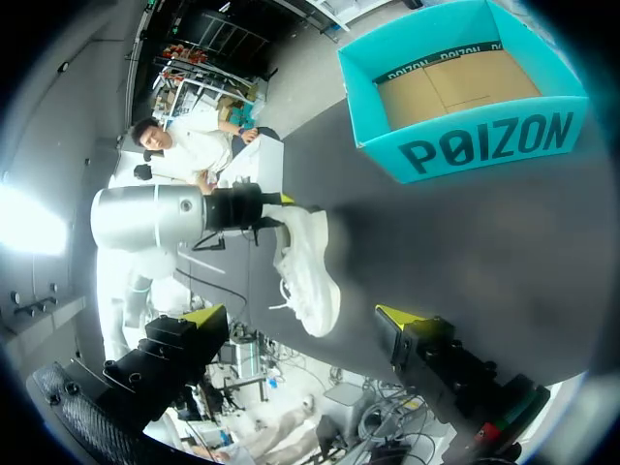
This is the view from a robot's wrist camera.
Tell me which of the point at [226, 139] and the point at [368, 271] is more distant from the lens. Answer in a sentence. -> Of the point at [226, 139] and the point at [368, 271], the more remote from the camera is the point at [226, 139].
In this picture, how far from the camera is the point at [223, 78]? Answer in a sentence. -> From the lens, the point at [223, 78] is about 2.51 meters away.
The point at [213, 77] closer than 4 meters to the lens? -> yes
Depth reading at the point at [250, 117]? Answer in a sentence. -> The scene depth at the point at [250, 117] is 2.89 meters.
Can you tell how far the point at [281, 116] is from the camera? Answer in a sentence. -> From the lens, the point at [281, 116] is about 2.28 meters away.
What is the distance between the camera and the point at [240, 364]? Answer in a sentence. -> Seen from the camera, the point at [240, 364] lies at a depth of 1.72 meters.
